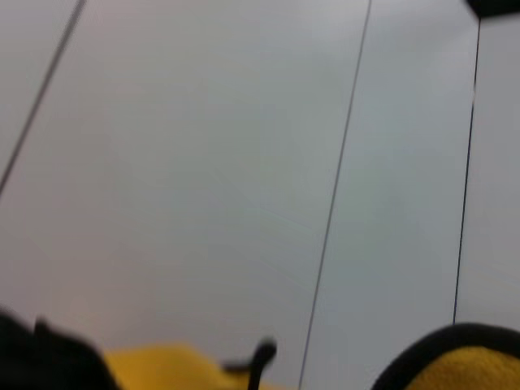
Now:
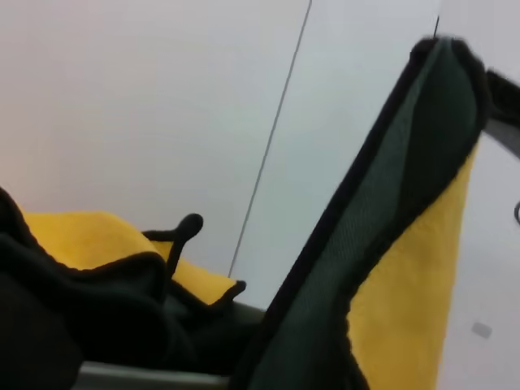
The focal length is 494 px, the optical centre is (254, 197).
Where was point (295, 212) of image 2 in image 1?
[359, 330]
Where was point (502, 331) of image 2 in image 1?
out of view
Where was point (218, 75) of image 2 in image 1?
[270, 205]
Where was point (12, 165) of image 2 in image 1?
[87, 324]
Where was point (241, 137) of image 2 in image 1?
[297, 261]
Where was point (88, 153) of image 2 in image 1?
[156, 301]
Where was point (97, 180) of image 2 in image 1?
[164, 327]
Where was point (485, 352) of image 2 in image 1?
out of view
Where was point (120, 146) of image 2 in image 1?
[184, 289]
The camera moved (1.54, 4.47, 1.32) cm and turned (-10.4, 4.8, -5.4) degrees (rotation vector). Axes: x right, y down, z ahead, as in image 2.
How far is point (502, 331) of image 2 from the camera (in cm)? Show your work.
In image 1: out of view, so can't triangulate
Estimated depth ≈ 82.1 cm
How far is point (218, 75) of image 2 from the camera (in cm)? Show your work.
In image 1: (270, 205)
Lens distortion: small
Corrected for the turn = (270, 205) rotated by (10.4, -4.8, 5.4) degrees = (232, 114)
Disparity in y = 114 − 75 = 39 px
Pixels from centre = 114 − 197 = -83 px
Depth = (focal length × move down − pixels from centre × move ahead) ÷ disparity = (494 × 4.47 − (-83) × 1.32) ÷ 39 = (2208.18 − (-109.56)) ÷ 39 = 2317.74 ÷ 39 = 59.4 cm
